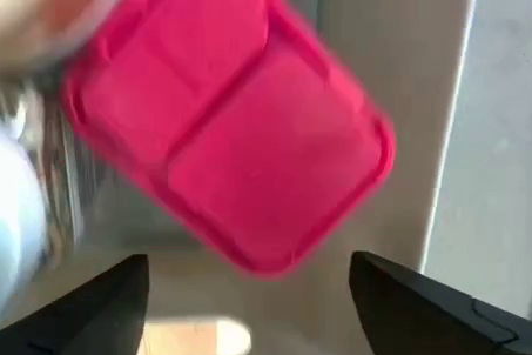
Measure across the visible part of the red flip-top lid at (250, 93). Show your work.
Real size ~ 4.5 cm
Edges: (154, 196), (309, 30)
Size in pixels = sqrt((309 - 154)**2 + (196 - 30)**2) = 227 px
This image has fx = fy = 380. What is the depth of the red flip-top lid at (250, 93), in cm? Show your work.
Distance from the camera = focal length * real size / size in pixels = 380 * 4.5 / 227 = 7.5 cm
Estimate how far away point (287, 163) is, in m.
0.082
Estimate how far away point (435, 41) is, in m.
0.093
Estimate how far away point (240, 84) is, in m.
0.076
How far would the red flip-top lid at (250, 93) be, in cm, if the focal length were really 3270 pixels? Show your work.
Distance from the camera = focal length * real size / size in pixels = 3270 * 4.5 / 227 = 64.8 cm
